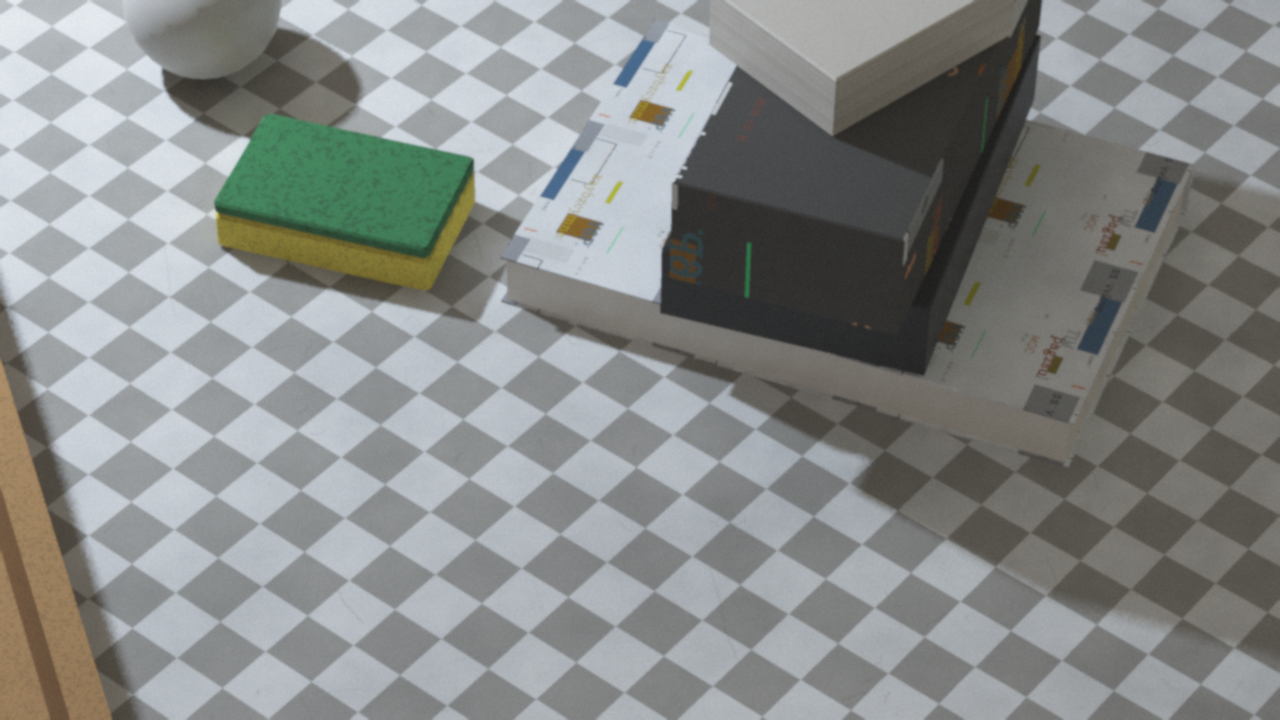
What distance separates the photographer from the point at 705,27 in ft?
5.259

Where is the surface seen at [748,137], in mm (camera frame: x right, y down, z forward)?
(40, -83, 1385)

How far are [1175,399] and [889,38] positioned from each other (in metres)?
0.187

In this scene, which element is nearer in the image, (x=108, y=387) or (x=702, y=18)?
(x=108, y=387)

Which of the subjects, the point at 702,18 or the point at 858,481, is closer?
the point at 858,481

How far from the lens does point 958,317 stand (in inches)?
56.63

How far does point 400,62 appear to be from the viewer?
5.196ft

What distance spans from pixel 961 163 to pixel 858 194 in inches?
2.75

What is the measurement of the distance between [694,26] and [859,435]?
0.255 m

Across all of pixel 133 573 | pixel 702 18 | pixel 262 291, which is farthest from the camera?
pixel 702 18

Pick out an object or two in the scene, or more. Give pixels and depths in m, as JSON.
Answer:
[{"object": "sponge", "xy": [346, 201], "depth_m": 1.483}]

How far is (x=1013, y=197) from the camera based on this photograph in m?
1.489

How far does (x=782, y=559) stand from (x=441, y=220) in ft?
0.685

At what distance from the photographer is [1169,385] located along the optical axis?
4.750 feet

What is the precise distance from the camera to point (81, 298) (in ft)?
4.845

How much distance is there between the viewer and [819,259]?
53.78 inches

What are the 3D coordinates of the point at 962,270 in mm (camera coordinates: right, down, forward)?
(126, -35, 1447)

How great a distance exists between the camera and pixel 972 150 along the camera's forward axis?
143.2 cm
